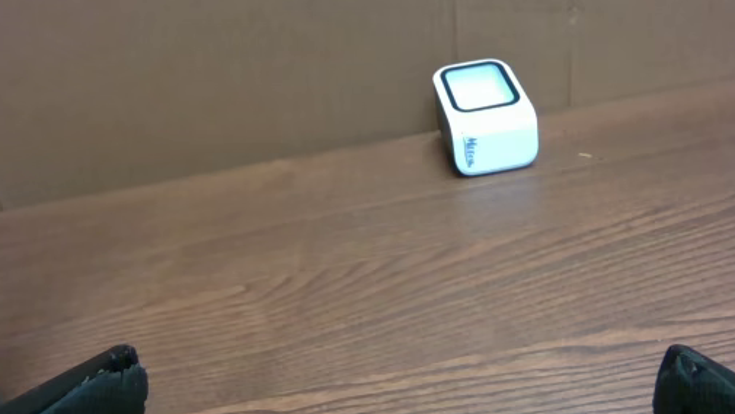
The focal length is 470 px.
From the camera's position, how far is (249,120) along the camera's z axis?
61.8 cm

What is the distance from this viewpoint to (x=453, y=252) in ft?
1.298

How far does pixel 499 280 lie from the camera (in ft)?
1.175

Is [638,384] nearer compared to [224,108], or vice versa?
[638,384]

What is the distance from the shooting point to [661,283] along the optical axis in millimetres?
328

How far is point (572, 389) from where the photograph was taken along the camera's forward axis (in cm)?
26.8

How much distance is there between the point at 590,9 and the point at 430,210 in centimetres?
34.0

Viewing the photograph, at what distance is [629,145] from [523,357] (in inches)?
12.84

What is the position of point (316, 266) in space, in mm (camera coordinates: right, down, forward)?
(-44, 51, 412)

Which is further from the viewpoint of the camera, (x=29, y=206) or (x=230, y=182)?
(x=29, y=206)

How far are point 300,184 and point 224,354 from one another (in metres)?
0.253

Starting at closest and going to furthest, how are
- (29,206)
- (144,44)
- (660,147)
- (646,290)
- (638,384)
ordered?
1. (638,384)
2. (646,290)
3. (660,147)
4. (144,44)
5. (29,206)

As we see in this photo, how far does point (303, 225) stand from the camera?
474mm

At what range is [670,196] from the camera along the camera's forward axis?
41.5 cm

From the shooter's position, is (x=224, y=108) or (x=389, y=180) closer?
(x=389, y=180)

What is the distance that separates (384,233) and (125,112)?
1.291 feet

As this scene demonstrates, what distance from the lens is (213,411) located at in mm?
297

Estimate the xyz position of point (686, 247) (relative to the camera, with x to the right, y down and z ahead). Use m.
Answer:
(0.244, 0.031, 0.354)

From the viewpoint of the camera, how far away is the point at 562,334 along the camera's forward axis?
30.4 cm

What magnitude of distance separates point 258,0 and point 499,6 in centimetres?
28.4

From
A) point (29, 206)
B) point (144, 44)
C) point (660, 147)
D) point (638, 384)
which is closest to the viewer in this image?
point (638, 384)

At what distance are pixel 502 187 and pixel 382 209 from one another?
124 millimetres

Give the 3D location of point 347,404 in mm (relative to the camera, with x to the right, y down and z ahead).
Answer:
(-12, 119, 286)
